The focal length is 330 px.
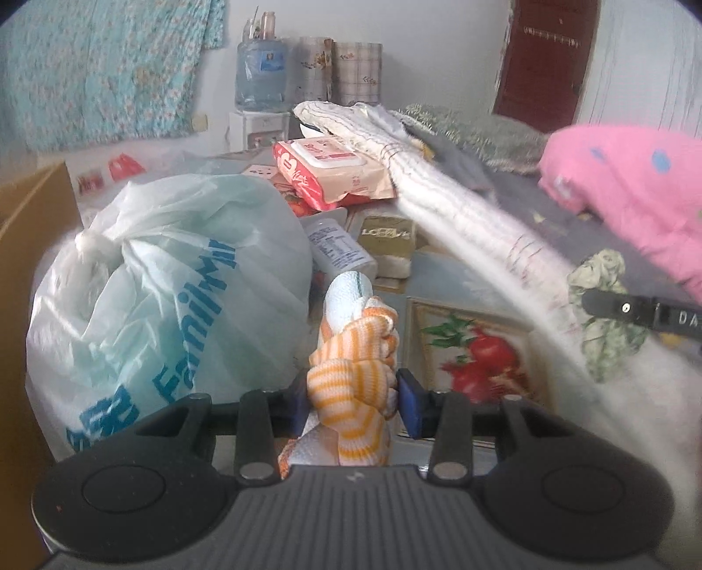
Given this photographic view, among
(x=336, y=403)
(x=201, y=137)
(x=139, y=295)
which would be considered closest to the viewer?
(x=336, y=403)

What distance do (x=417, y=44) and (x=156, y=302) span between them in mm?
2278

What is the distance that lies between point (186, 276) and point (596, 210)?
0.62 m

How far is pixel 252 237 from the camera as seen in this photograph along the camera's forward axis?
0.19 meters

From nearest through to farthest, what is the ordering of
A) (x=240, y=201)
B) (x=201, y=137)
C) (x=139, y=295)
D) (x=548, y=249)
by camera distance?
(x=139, y=295) < (x=240, y=201) < (x=548, y=249) < (x=201, y=137)

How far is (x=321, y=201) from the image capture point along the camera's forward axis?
0.37 m

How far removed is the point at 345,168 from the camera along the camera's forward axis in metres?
0.38

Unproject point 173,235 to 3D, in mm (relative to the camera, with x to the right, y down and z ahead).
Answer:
(-99, -34, 155)

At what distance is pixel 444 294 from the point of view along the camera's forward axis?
0.29 m

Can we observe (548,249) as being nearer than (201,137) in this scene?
Yes

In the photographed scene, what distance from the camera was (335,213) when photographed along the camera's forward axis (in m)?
0.29

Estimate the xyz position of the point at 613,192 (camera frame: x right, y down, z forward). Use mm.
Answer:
(472, -195, 434)

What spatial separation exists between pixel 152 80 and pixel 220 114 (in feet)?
1.49

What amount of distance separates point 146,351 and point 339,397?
8.6cm

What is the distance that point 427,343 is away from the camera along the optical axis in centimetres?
24.6

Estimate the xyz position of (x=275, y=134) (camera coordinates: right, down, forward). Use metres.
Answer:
(-0.412, -0.843, 1.484)

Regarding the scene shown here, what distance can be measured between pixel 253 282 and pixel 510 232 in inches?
10.13

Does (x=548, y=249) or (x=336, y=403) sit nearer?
(x=336, y=403)

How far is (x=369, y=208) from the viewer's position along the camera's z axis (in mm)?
398

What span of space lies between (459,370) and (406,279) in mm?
105

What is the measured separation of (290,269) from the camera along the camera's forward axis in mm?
205

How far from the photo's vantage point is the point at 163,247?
146 millimetres

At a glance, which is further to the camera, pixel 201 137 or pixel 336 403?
pixel 201 137
